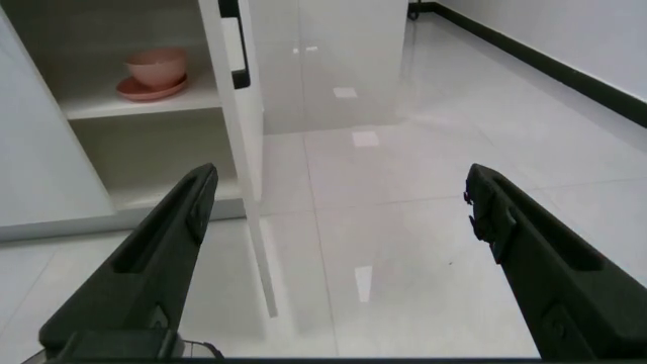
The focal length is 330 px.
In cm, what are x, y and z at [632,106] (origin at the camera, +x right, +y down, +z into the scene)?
(136.1, -33.6, 139.0)

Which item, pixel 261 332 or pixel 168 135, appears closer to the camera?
pixel 261 332

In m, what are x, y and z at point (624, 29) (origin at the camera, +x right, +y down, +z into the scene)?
(1.309, -0.661, 1.373)

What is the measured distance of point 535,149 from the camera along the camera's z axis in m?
1.27

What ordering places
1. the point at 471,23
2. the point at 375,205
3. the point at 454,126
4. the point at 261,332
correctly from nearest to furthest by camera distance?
the point at 261,332 < the point at 375,205 < the point at 454,126 < the point at 471,23

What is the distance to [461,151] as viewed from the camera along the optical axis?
4.159 ft

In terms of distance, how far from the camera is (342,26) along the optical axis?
121.4 cm

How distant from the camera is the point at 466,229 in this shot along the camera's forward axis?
95.5cm

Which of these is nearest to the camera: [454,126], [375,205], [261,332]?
[261,332]

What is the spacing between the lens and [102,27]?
106.2 centimetres

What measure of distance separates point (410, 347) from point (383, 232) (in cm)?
32.8

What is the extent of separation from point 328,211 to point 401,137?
1.750ft

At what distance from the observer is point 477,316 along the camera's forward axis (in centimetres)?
76.1

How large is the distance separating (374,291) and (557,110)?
1319 mm

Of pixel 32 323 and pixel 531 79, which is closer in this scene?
pixel 32 323

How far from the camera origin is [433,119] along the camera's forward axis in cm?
145.3

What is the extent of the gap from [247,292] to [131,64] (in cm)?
62.4

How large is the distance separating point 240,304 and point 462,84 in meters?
1.56

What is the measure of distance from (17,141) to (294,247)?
27.82 inches

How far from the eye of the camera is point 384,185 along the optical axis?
44.17 inches

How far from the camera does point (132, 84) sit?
796 mm

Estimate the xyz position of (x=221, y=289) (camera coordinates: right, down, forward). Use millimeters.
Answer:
(-244, 267, 820)

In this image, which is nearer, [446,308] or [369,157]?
[446,308]
